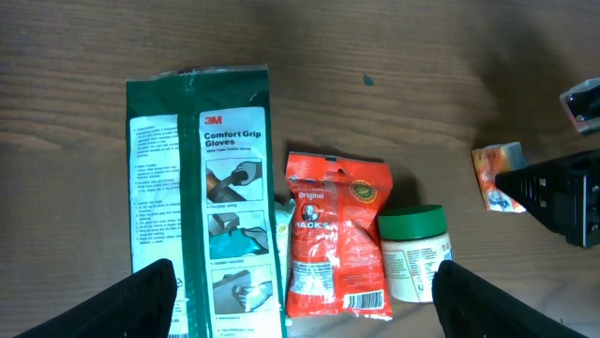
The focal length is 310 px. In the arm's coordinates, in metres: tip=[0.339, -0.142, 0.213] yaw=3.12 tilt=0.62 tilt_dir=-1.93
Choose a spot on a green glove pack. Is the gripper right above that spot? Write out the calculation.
Green glove pack: pixel (199, 112)
Where the gripper would land: (253, 231)
Error right in the image ≈ -0.052 m
Error up in the image ≈ 0.108 m
Image right, in the arm's axes = (cos(yaw), sin(yaw)) = (cos(3.12), sin(3.12)) = (-1.000, 0.022)
Image up, in the arm's axes = (-sin(yaw), cos(yaw)) = (-0.022, -1.000)
Move = error right × image right + error up × image up = -0.052 × (-1.000, 0.022) + 0.108 × (-0.022, -1.000) = (0.050, -0.109) m
Target = tip + move = (0.339, -0.142) + (0.050, -0.109) = (0.389, -0.251) m
Distance to move = √(0.050² + (-0.109)²) = 0.120 m
Lined up (within 0.02 m)? 0.120 ≥ 0.02, so no
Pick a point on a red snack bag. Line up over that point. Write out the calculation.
Red snack bag: pixel (340, 187)
Where the gripper would land: (253, 231)
Error right in the image ≈ 0.084 m
Error up in the image ≈ 0.042 m
Image right, in the arm's axes = (cos(yaw), sin(yaw)) = (cos(3.12), sin(3.12)) = (-1.000, 0.022)
Image up, in the arm's axes = (-sin(yaw), cos(yaw)) = (-0.022, -1.000)
Move = error right × image right + error up × image up = 0.084 × (-1.000, 0.022) + 0.042 × (-0.022, -1.000) = (-0.085, -0.040) m
Target = tip + move = (0.339, -0.142) + (-0.085, -0.040) = (0.254, -0.182) m
Distance to move = √((-0.085)² + (-0.040)²) = 0.094 m
Lined up to begin with (within 0.02 m)? 0.094 ≥ 0.02, so no
